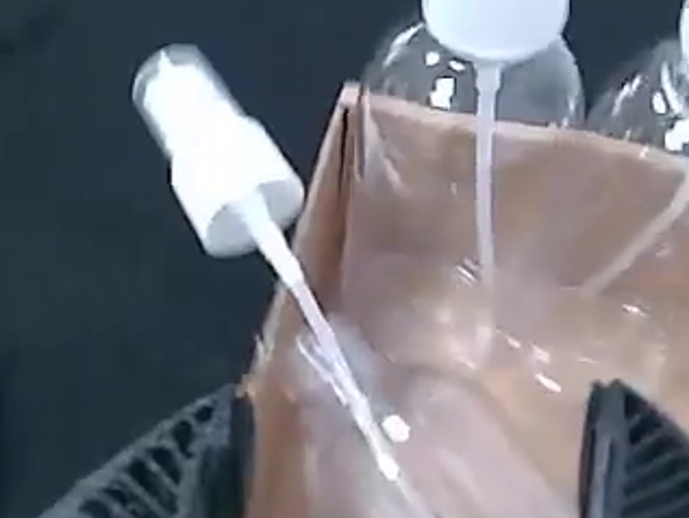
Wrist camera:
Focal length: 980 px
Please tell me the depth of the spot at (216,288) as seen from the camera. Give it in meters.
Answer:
Its depth is about 0.241 meters.
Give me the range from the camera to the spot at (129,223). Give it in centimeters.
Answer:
It's roughly 24.9 centimeters from the lens.
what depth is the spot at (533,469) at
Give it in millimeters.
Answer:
It's 225 millimeters away.
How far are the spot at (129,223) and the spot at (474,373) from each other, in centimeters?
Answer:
My estimate is 9.4 centimeters.
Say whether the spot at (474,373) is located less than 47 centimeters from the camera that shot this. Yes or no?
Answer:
Yes.
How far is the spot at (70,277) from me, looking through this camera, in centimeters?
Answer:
The depth is 24.0 centimeters.
